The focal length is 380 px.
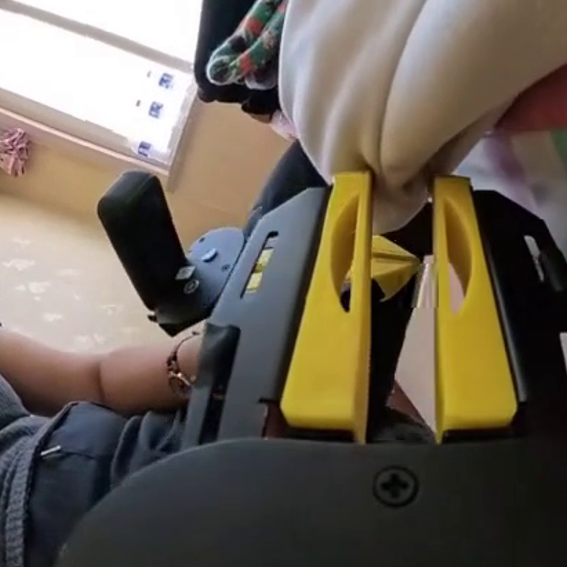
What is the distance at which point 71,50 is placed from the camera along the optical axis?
180.7cm

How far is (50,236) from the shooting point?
1662 mm

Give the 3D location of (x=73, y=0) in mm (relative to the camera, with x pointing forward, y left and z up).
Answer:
(1701, 1321, 1447)

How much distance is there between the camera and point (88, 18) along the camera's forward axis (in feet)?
5.733

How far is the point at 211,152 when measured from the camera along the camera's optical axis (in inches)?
76.30

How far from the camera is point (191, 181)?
79.00 inches

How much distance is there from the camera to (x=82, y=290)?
1434 millimetres

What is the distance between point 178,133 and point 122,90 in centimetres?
44.5

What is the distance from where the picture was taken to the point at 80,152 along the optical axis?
1923 mm

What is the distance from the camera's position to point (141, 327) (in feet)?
4.643

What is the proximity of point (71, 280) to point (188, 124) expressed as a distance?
946mm

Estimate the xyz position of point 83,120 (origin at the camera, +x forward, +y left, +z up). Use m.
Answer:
(1.926, 1.154, 0.805)

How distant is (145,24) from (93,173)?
840mm

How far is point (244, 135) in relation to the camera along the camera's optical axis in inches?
74.63

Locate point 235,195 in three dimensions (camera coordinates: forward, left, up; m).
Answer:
(2.052, 0.267, 0.456)
